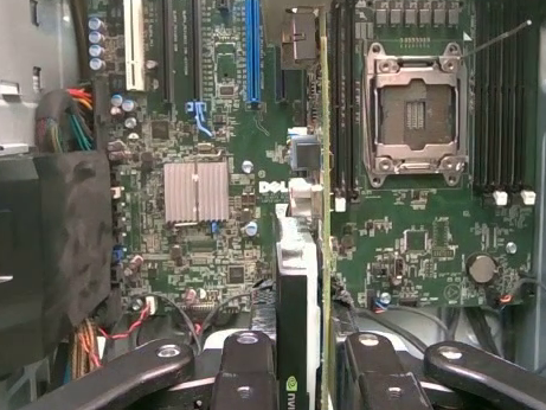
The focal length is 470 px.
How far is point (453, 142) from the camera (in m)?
0.336
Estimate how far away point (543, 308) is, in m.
0.336
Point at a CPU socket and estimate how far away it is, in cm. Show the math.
Pixel: (413, 95)
Edge pixels: (414, 56), (414, 173)
Apparent size = 173 - 56 = 117 px
Physical size: about 8.4 cm
Distance = focal length * physical size / apparent size = 470 * 8.4 / 117 = 33.7 cm
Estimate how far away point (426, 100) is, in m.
0.334
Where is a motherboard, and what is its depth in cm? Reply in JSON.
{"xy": [203, 101], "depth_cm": 33.1}
